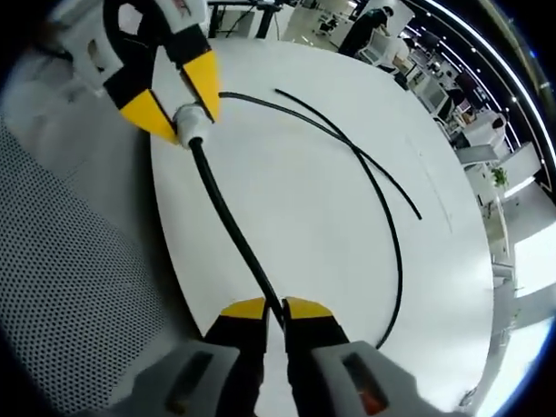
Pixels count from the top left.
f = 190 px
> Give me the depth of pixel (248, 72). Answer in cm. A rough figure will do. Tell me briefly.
Measured from the camera, pixel (248, 72) is 31 centimetres away.
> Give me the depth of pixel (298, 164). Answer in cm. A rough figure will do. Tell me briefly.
Measured from the camera, pixel (298, 164) is 25 centimetres away.
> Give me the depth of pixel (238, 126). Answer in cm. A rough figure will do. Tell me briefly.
Measured from the camera, pixel (238, 126) is 25 centimetres away.
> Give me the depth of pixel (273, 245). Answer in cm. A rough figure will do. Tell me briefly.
Measured from the camera, pixel (273, 245) is 20 centimetres away.
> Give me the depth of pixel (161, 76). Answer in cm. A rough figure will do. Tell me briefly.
Measured from the camera, pixel (161, 76) is 25 centimetres away.
